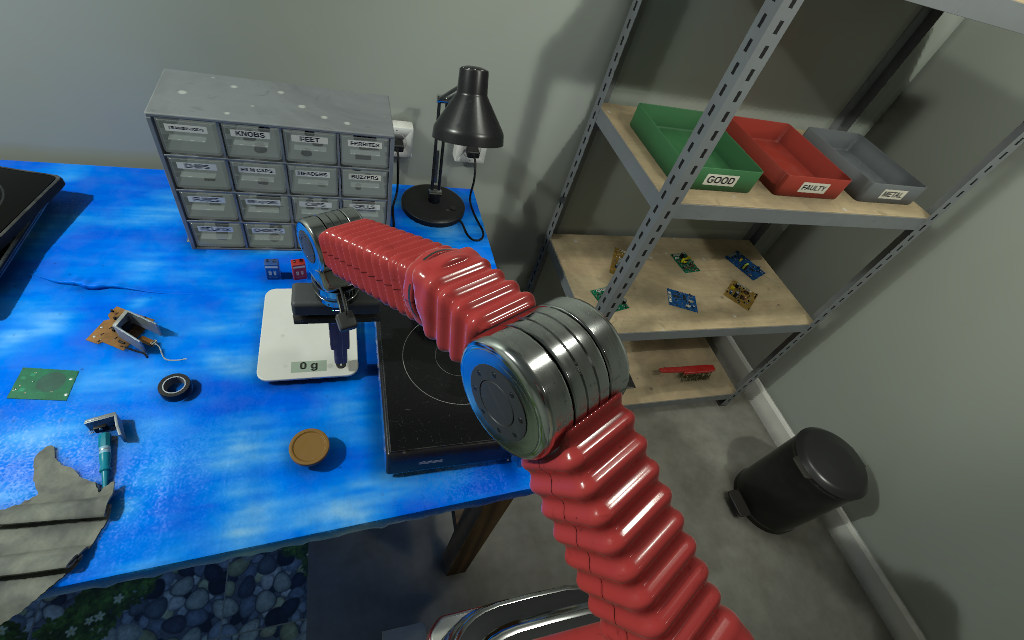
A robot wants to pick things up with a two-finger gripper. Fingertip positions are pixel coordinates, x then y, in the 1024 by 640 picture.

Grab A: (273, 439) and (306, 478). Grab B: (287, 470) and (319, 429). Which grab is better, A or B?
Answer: B

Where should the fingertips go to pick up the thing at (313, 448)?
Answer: [[284, 459], [336, 445]]

